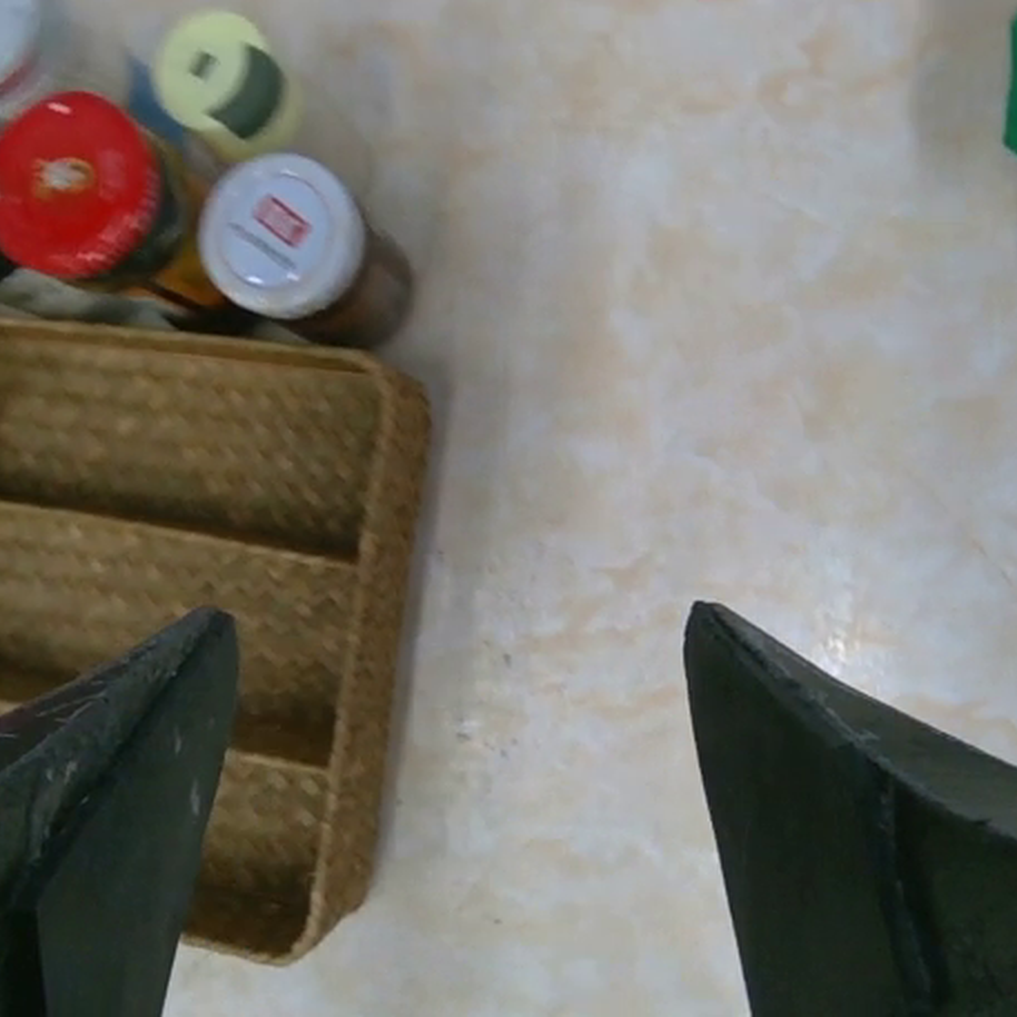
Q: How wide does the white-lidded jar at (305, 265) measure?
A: That'd be about 5.6 cm.
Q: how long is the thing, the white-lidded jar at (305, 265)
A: My estimate is 9.9 cm.
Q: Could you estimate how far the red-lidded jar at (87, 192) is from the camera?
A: 33.5 cm, roughly.
